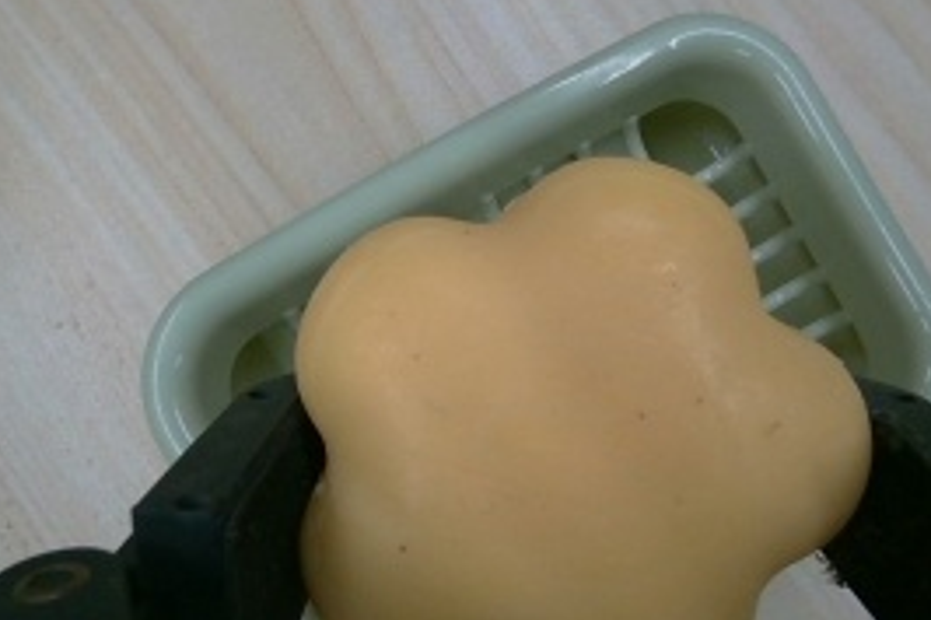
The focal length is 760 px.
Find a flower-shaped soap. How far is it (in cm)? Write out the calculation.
Pixel: (593, 432)
Edges: (329, 457), (865, 437)
Apparent size = sqrt((865 - 329)^2 + (457 - 437)^2) = 536 px
Actual size ≈ 5.6 cm
Distance = focal length * actual size / apparent size = 760 * 5.6 / 536 = 7.9 cm
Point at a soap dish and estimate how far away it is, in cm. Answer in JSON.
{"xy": [698, 99], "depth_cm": 13.6}
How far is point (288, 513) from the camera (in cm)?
8.0
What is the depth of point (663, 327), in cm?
7.4
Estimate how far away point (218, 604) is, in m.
0.067
